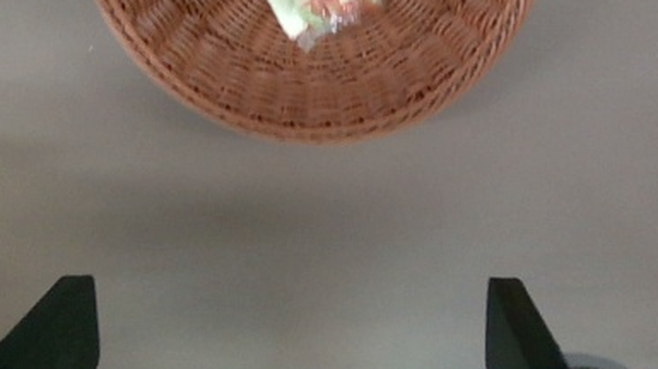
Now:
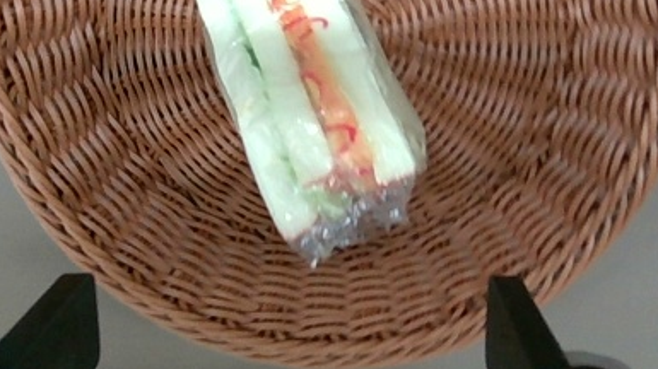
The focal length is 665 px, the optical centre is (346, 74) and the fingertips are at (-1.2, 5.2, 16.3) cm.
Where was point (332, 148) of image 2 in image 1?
out of view
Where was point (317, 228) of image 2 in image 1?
[309, 32]
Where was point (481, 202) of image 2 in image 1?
[426, 31]
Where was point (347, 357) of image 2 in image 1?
[341, 135]
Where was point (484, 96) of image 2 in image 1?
out of view
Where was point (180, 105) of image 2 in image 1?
out of view
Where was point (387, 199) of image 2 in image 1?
[348, 12]
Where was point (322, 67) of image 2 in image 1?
out of view
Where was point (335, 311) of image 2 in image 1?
[332, 108]
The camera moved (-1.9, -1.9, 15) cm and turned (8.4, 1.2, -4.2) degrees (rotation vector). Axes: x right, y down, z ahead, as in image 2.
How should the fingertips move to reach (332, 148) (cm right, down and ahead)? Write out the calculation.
In image 1: out of view, so can't triangulate
Depth by eye ≈ 20.1 cm
Right of the camera = (x - centre x) * depth / focal length = (332 - 346) * 20.1 / 665 = -0.4 cm
Down from the camera = (y - centre y) * depth / focal length = (148 - 74) * 20.1 / 665 = 2.2 cm
Offset = (right, down, depth) - fingertips = (-0.4, 2.2, 20.1) - (-1.2, 5.2, 16.3) = (0.8, -3.0, 3.8) cm
Between the fingers? no
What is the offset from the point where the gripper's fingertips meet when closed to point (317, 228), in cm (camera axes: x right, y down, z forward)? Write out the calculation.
In image 1: (309, 32)
Lens distortion: small
With the camera's turn undone = (309, 32) rotated by (-8.4, -1.2, 4.2) degrees = (295, 126)
Shift in y = 126 - 228 = -102 px
Pixels from centre = 126 - 74 = 52 px
Depth = (focal length * move down - pixels from centre * move ahead) / shift = (665 * (-1.9) - 52 * 15) / (-102) = (-1263.5 - 780) / (-102) = -2043.5 / (-102) = 20.0 cm
Right of the camera = (x - centre x) * depth / focal length = (317 - 346) * 20.0 / 665 = -0.9 cm
Down from the camera = (y - centre y) * depth / focal length = (228 - 74) * 20.0 / 665 = 4.6 cm
Offset = (right, down, depth) - fingertips = (-0.9, 4.6, 20.0) - (-1.2, 5.2, 16.3) = (0.3, -0.6, 3.7) cm
Between the fingers? no
